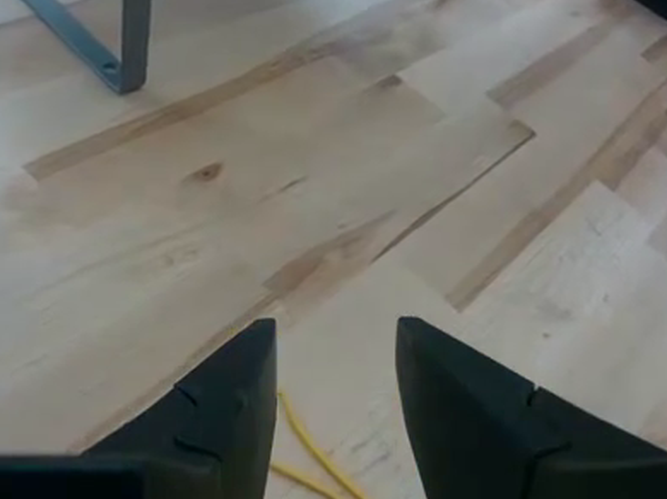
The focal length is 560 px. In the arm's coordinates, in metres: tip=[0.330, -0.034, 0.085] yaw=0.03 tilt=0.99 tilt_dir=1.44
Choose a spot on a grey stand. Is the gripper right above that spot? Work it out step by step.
Grey stand: pixel (120, 72)
Where the gripper would land: (247, 467)
Error right in the image ≈ -0.074 m
Error up in the image ≈ 0.177 m
Image right, in the arm's axes = (cos(yaw), sin(yaw)) = (cos(0.03), sin(0.03)) = (1.000, 0.030)
Image up, in the arm's axes = (-sin(yaw), cos(yaw)) = (-0.030, 1.000)
Move = error right · image right + error up · image up = -0.074 · (1.000, 0.030) + 0.177 · (-0.030, 1.000) = (-0.079, 0.175) m
Goal = tip + move = (0.330, -0.034) + (-0.079, 0.175) = (0.251, 0.141) m
Length of the move = √((-0.079)² + 0.175²) = 0.192 m
Lined up (within 0.02 m)? 0.192 ≥ 0.02, so no
